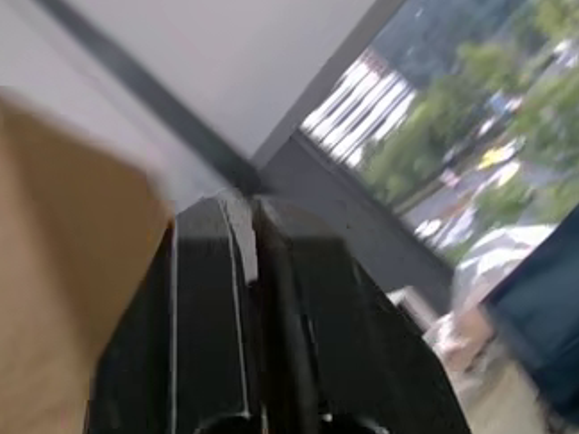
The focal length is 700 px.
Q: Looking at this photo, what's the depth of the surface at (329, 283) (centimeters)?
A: Approximately 7.4 centimeters
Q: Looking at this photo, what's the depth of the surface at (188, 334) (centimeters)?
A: Approximately 6.6 centimeters
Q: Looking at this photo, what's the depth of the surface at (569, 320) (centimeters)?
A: Approximately 48.7 centimeters
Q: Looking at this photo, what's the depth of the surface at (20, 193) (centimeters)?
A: Approximately 9.8 centimeters
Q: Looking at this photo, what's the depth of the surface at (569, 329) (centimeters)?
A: Approximately 47.8 centimeters
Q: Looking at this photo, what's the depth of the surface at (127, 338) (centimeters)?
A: Approximately 6.8 centimeters
